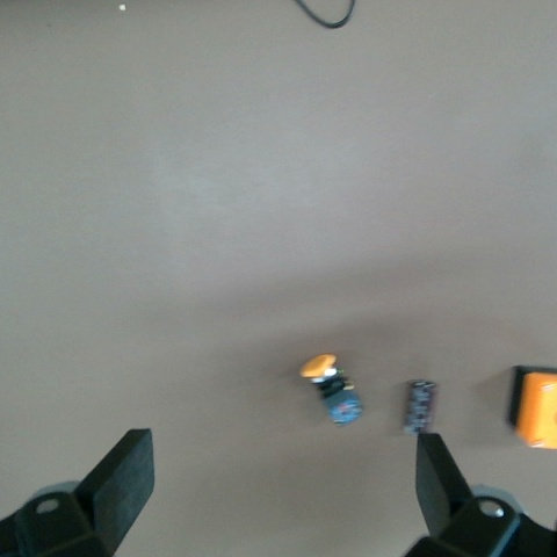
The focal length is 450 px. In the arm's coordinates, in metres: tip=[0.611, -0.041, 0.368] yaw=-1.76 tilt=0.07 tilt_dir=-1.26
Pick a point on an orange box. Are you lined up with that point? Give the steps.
Orange box: pixel (556, 403)
Where the gripper would land: (288, 305)
Offset right in the image ≈ 0.296 m
Offset up in the image ≈ -0.111 m
Image right, in the arm's axes = (cos(yaw), sin(yaw)) = (cos(-1.76), sin(-1.76)) = (-0.188, -0.982)
Image up, in the arm's axes = (-sin(yaw), cos(yaw)) = (0.982, -0.188)
Move = offset right × image right + offset up × image up = 0.296 × (-0.188, -0.982) + (-0.111) × (0.982, -0.188) = (-0.165, -0.270) m
Target = tip + move = (0.611, -0.041) + (-0.165, -0.270) = (0.446, -0.311) m
Distance to move = √((-0.165)² + (-0.270)²) = 0.316 m
Lined up (within 0.02 m)? 0.316 ≥ 0.02, so no
